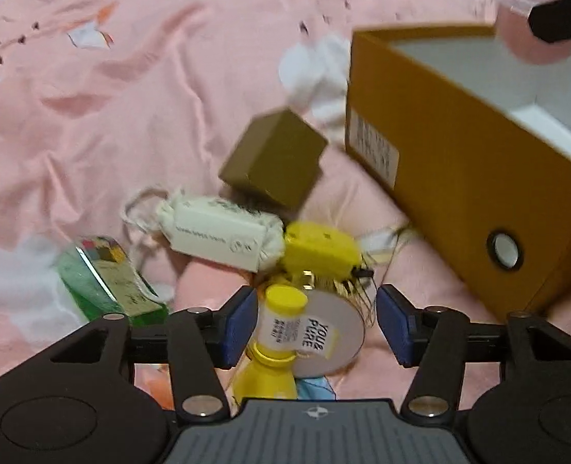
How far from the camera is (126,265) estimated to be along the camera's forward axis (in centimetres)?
24.6

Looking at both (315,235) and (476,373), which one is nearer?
(476,373)

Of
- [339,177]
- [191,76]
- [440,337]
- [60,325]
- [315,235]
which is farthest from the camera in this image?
[191,76]

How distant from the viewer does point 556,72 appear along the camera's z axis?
35.4 centimetres

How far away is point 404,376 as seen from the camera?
21.5 cm

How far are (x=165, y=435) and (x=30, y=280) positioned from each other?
20.1 cm

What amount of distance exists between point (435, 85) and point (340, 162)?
0.394 feet

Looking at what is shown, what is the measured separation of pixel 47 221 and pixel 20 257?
36mm

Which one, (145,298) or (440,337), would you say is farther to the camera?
(145,298)

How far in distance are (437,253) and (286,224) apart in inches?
4.38

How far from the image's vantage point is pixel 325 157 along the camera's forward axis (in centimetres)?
31.2

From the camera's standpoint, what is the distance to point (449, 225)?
23.3cm

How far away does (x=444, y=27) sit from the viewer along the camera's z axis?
28.5 centimetres

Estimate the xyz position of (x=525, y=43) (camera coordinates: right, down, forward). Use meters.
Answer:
(0.094, -0.073, 0.116)

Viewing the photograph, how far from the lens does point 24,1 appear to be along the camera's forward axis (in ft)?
1.46

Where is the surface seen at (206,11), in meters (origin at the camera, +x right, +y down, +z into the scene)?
(-0.101, -0.264, 0.405)

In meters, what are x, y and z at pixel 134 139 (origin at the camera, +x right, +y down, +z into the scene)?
(-0.121, -0.071, 0.282)

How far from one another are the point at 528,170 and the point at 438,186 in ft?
0.25

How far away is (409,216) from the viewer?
0.905 feet

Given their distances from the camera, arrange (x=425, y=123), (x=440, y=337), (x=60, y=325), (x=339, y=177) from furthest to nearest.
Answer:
1. (x=339, y=177)
2. (x=425, y=123)
3. (x=60, y=325)
4. (x=440, y=337)

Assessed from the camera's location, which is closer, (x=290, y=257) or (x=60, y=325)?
(x=60, y=325)

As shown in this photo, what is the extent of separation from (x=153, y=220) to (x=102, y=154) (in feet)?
0.23

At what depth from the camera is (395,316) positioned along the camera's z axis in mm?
115
